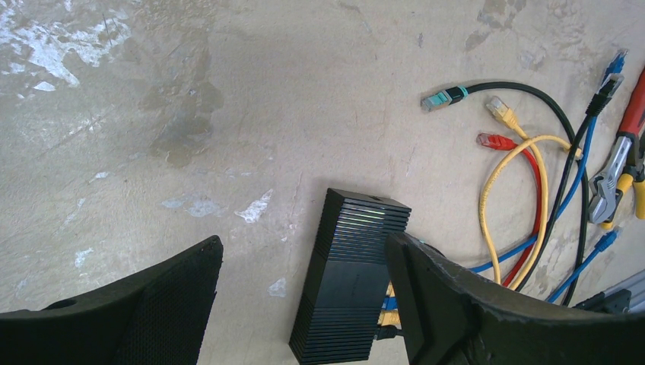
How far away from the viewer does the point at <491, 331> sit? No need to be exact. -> 3 in
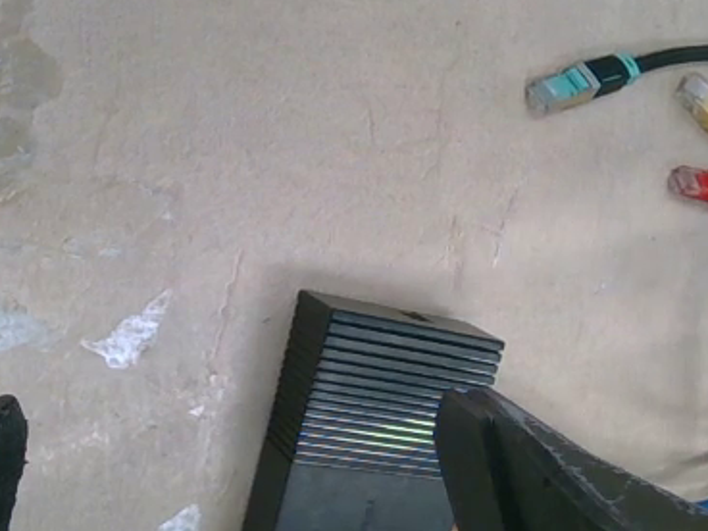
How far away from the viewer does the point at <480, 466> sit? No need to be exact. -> 6 in
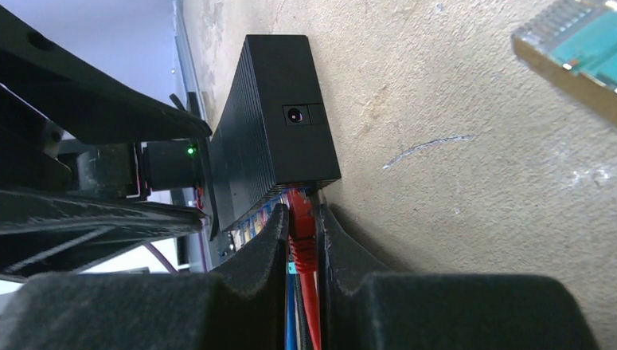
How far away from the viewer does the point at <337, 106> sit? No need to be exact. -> 5 in
